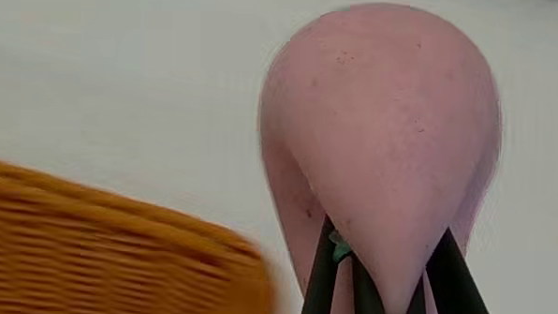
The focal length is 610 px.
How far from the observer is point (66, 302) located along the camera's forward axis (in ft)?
0.861

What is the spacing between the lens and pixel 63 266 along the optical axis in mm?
249

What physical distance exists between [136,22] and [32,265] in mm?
200

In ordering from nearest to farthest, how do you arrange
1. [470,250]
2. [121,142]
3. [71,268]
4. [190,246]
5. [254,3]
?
1. [190,246]
2. [71,268]
3. [470,250]
4. [121,142]
5. [254,3]

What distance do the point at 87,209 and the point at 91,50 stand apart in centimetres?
18.8

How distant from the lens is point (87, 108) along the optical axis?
0.360 metres

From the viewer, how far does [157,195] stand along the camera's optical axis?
325 mm

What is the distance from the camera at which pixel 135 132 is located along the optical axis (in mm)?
350

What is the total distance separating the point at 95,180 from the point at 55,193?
0.101 metres

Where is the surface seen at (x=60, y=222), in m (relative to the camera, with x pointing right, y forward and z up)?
(-0.083, 0.234, -0.025)

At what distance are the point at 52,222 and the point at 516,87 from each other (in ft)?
0.935

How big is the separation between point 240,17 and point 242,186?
5.29 inches

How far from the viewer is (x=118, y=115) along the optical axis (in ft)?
1.173

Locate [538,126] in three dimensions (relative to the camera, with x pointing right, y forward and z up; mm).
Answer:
(158, 361, 19)

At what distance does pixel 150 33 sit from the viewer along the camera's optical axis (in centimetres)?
39.9

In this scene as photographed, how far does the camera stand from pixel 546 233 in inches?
12.40

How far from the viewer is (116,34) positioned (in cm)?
39.8

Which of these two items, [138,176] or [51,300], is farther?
[138,176]

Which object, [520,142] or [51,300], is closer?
[51,300]

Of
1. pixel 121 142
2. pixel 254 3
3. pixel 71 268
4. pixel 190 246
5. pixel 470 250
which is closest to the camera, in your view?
pixel 190 246

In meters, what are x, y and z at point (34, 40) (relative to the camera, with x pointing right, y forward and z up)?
(-0.149, 0.392, 0.069)

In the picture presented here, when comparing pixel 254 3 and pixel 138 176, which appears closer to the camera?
pixel 138 176

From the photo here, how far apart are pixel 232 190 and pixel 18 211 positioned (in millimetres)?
117
